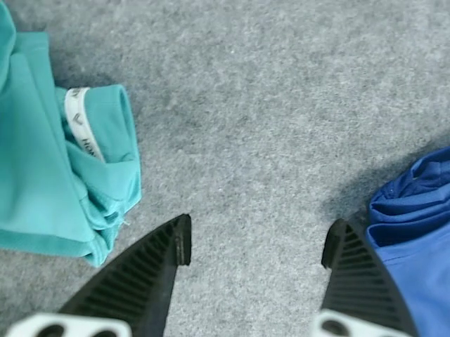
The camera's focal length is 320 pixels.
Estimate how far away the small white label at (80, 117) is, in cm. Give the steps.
Actual size ~ 3.4 cm
Opposite edges: (74, 88), (88, 153)
Apparent size = sqrt((88 - 74)**2 + (153 - 88)**2) = 66 px
Distance from the camera = focal length * actual size / apparent size = 320 * 3.4 / 66 = 16.5 cm
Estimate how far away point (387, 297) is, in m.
0.082
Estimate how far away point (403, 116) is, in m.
0.210
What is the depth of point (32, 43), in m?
0.157
